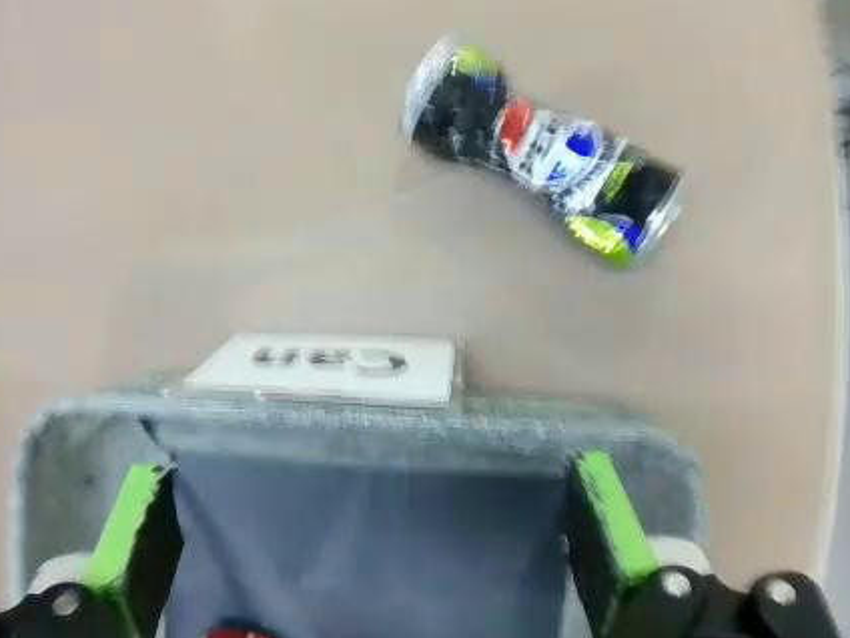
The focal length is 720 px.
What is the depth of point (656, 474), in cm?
27.8
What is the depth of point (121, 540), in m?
0.11
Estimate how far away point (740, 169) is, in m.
0.34
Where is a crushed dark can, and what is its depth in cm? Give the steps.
Pixel: (612, 193)
Opposite edges: (413, 74), (666, 230)
Apparent span = √((666 - 413)² + (230 - 74)²) = 297 px
True span ≈ 13.1 cm
Distance = focal length × true span / apparent span = 720 × 13.1 / 297 = 31.8 cm
